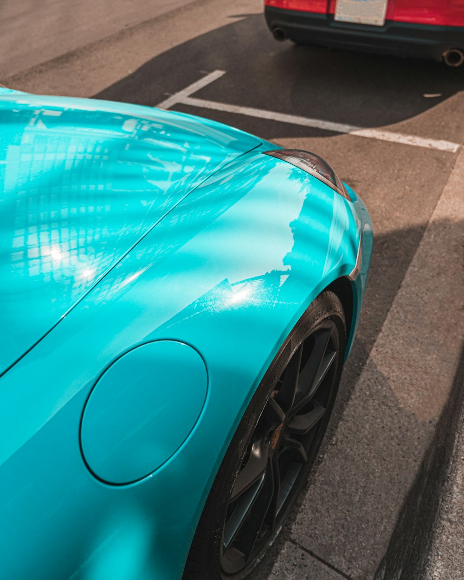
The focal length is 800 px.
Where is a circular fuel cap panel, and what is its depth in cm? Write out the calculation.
Pixel: (142, 410)
Opposite edges: (95, 475), (190, 346)
Apparent span = sqrt((190 - 95)^2 + (475 - 346)^2) = 160 px
Actual span: about 20.9 cm
Depth = focal length * actual span / apparent span = 800 * 20.9 / 160 = 104.5 cm
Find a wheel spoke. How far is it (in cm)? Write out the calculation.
Pixel: (257, 514)
Opposite edges: (245, 558), (271, 460)
Apparent span = sqrt((271 - 245)^2 + (558 - 460)^2) = 101 px
Actual span: about 16.3 cm
Depth = focal length * actual span / apparent span = 800 * 16.3 / 101 = 129.1 cm
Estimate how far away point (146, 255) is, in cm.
115.9
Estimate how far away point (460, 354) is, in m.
1.69
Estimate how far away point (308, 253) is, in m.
1.28
